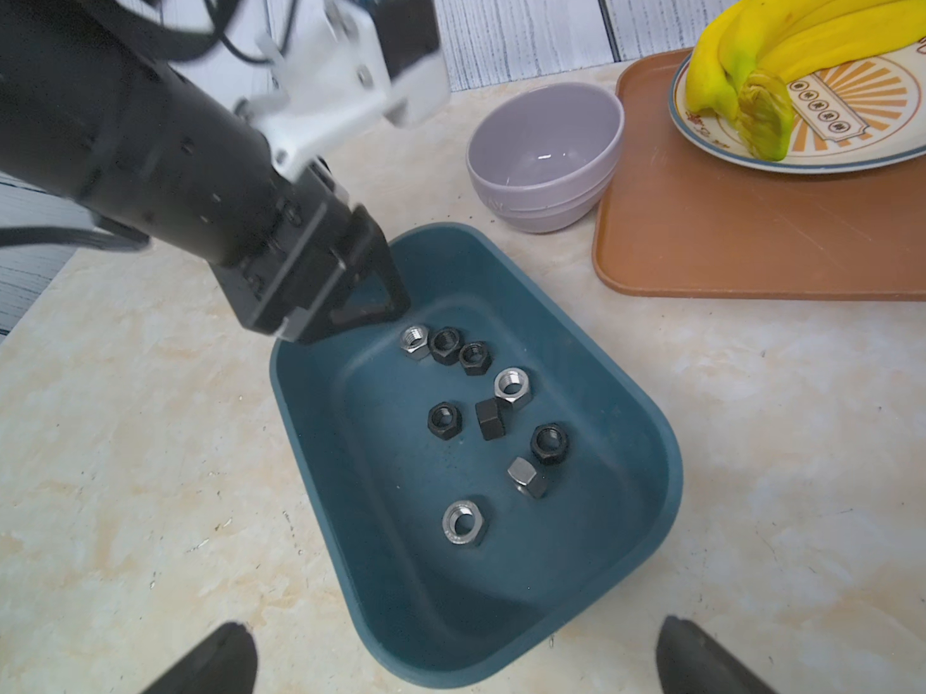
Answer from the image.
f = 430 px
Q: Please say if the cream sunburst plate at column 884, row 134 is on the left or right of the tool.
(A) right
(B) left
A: (A) right
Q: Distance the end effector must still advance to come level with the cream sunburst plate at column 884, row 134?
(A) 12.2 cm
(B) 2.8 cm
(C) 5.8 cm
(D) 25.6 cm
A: (D) 25.6 cm
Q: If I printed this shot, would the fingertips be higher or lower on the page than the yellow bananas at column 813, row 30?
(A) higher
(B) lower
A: (B) lower
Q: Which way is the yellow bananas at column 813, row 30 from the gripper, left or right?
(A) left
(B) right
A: (B) right
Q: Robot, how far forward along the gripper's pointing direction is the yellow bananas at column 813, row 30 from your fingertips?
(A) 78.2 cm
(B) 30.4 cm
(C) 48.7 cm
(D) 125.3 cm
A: (B) 30.4 cm
